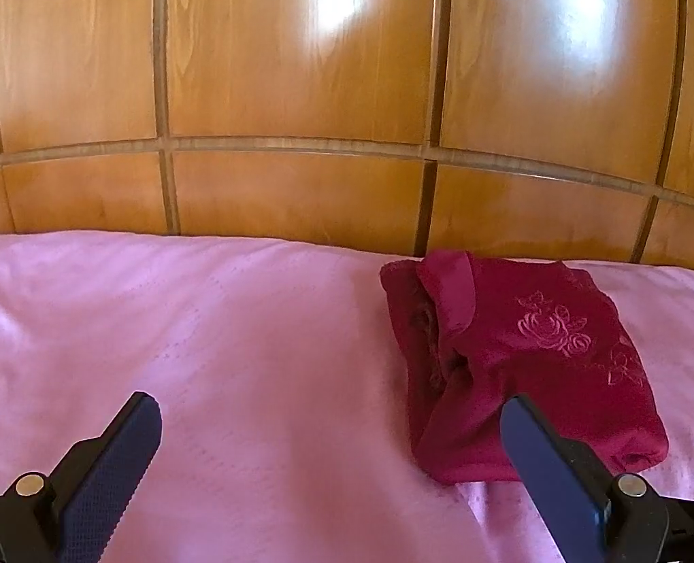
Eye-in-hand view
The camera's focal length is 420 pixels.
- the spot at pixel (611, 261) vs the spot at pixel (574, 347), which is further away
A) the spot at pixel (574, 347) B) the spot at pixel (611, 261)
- B
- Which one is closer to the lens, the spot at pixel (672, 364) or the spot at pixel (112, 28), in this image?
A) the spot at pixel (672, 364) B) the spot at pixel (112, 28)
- A
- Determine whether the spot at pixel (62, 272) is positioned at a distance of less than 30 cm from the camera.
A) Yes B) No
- B
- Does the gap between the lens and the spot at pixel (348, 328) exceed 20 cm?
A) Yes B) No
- A
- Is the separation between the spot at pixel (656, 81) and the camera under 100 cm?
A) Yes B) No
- A
